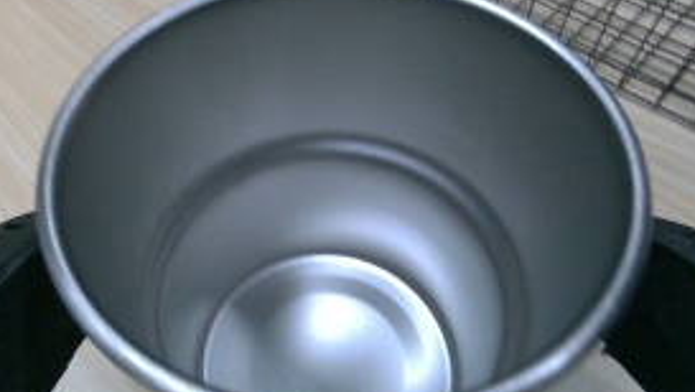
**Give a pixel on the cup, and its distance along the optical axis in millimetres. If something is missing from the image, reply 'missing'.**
[344, 225], 114 millimeters

